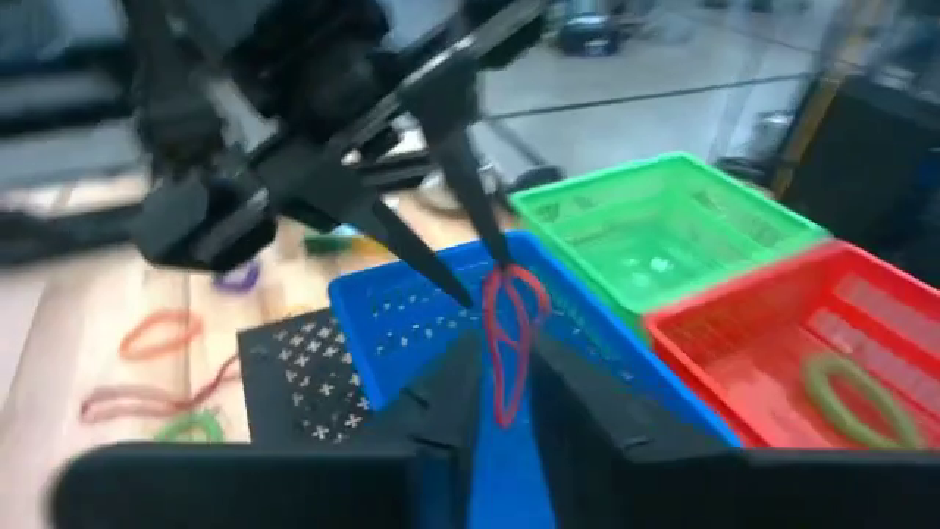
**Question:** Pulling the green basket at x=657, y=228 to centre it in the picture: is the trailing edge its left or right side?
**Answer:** Right.

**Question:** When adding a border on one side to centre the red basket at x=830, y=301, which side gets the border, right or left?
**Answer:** Right.

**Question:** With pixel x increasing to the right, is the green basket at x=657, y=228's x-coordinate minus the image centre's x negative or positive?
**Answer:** Positive.

